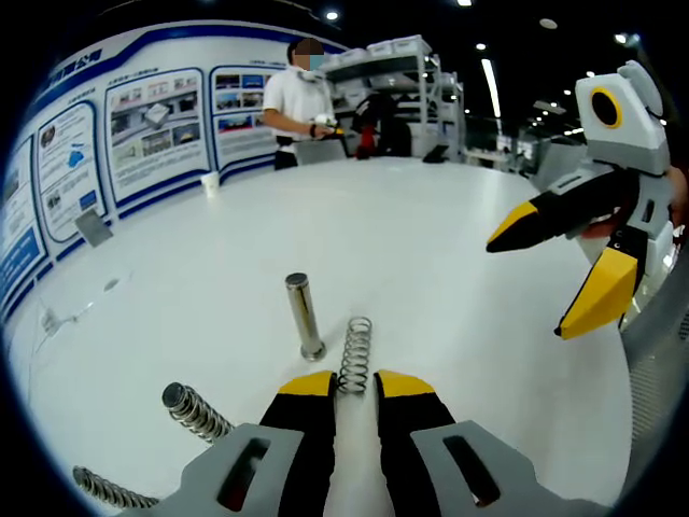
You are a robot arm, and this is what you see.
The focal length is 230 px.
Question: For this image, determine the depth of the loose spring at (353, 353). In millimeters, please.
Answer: about 133 mm

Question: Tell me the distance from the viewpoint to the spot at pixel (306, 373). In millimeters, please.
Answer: about 126 mm

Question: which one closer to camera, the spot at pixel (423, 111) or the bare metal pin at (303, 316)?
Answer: the bare metal pin at (303, 316)

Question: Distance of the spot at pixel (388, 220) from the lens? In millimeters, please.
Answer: about 339 mm

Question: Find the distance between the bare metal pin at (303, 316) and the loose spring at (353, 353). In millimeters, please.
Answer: about 42 mm

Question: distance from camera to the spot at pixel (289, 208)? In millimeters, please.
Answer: about 426 mm

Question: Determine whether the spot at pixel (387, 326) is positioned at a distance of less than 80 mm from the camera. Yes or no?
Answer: no

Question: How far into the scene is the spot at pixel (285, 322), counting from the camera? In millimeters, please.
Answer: about 164 mm

